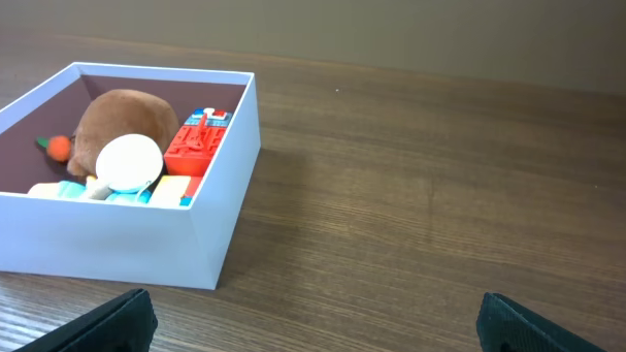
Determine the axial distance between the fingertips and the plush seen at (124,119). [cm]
20.9 cm
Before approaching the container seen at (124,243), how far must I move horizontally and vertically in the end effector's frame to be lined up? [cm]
left 12.8 cm; down 5.7 cm
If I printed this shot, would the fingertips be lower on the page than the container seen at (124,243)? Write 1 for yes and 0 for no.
1
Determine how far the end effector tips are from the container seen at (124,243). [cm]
18.0 cm
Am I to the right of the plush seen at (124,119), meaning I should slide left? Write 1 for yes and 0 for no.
1
